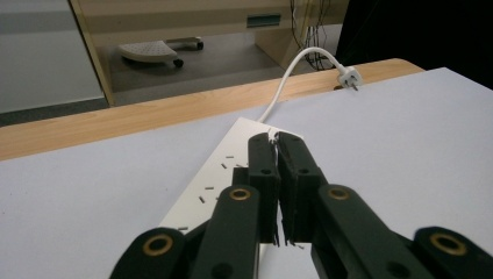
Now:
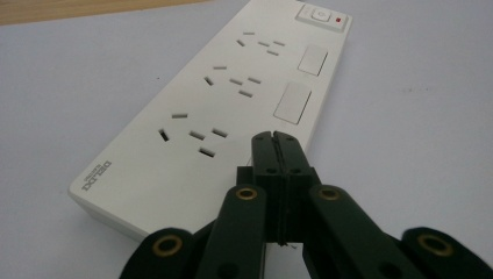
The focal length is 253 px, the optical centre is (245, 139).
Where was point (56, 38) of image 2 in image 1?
[94, 158]
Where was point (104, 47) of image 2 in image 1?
[128, 163]
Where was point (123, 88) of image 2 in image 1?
[142, 199]
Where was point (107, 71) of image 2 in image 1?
[131, 184]
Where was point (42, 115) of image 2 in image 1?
[87, 223]
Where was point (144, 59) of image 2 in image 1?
[157, 173]
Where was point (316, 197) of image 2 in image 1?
on the gripper
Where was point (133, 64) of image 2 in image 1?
[148, 177]
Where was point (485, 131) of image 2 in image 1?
[395, 223]
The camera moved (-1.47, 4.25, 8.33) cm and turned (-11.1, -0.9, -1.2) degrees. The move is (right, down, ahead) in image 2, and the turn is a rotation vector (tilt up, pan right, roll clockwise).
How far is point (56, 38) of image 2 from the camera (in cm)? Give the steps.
Match in image 1: (94, 158)
Lens distortion: small
Without the rotation = (94, 158) rotated by (11.1, 0.9, 1.2) degrees = (99, 106)
Disparity in y = 106 - 38 = 68 px
Pixels from centre = 106 - 139 = -33 px
Depth = (focal length * move down - pixels from centre * move ahead) / disparity = (253 * 4.25 - (-33) * 8.33) / 68 = (1075.25 - (-274.89)) / 68 = 1350.14 / 68 = 19.9 cm
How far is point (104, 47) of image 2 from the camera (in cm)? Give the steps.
Match in image 1: (128, 163)
Lens distortion: small
Without the rotation = (128, 163) rotated by (11.1, 0.9, 1.2) degrees = (133, 111)
Disparity in y = 111 - 47 = 64 px
Pixels from centre = 111 - 139 = -28 px
Depth = (focal length * move down - pixels from centre * move ahead) / disparity = (253 * 4.25 - (-28) * 8.33) / 64 = (1075.25 - (-233.24)) / 64 = 1308.49 / 64 = 20.4 cm
